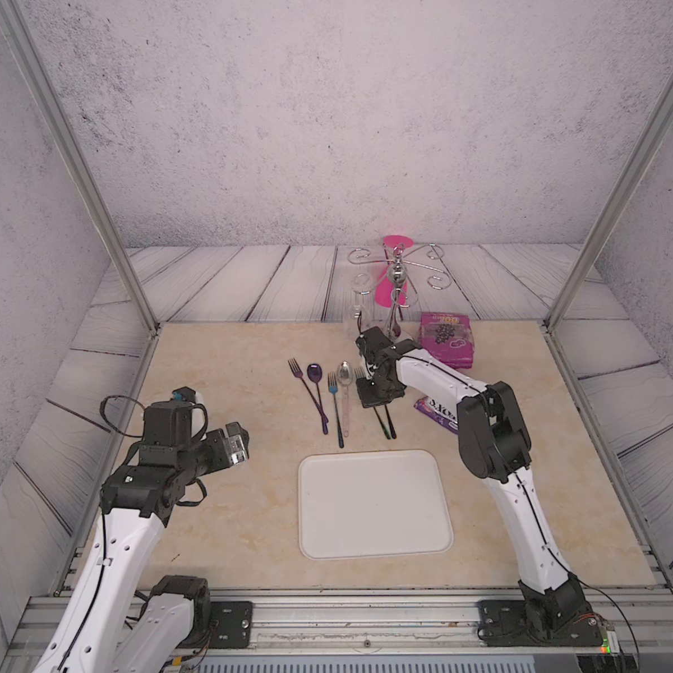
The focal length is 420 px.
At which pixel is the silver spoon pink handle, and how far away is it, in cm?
(341, 373), 109.4 cm
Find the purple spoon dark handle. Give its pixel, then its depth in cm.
(314, 371), 110.9 cm
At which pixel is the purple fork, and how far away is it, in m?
(294, 365), 1.129 m
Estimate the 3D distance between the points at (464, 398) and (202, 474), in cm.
43.1
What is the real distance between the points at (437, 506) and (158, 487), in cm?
58.9
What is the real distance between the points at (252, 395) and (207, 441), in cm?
39.5
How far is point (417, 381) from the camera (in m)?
0.745
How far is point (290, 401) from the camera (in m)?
1.067
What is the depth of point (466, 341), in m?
1.102
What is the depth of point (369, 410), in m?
1.046
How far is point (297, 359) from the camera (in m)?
1.137
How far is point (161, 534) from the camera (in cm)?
51.0
